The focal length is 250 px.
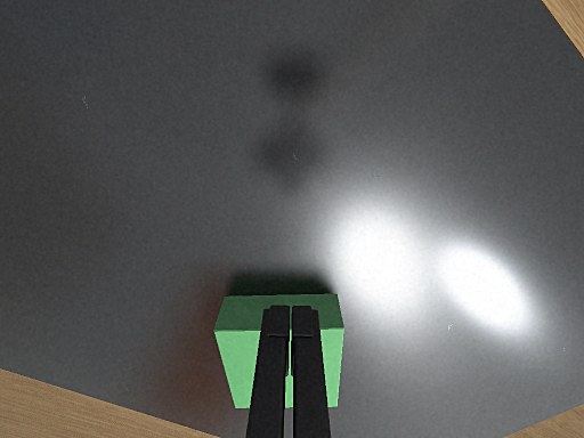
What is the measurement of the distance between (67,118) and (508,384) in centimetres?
46.8

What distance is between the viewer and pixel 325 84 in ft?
0.469

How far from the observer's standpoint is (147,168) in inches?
6.57

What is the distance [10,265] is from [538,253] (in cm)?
42.2

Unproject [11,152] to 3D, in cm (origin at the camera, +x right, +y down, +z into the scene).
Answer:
(-18.0, -4.3, 16.2)

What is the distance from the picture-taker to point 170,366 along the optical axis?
270 mm

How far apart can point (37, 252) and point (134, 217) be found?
92mm

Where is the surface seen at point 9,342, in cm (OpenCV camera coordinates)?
(-28.2, 12.4, 25.3)

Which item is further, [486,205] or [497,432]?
[497,432]

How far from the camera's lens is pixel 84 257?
20.2cm

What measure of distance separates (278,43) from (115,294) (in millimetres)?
233

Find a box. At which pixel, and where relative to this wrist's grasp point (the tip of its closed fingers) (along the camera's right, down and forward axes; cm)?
[245, 334], offset (-3.4, 4.1, 8.1)

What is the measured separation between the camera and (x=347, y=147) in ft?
0.524

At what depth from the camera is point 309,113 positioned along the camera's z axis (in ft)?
0.493

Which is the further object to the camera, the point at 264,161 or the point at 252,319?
the point at 252,319

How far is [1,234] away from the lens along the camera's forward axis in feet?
0.630

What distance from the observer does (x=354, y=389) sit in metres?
0.289

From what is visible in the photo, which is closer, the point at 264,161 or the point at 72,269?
the point at 264,161
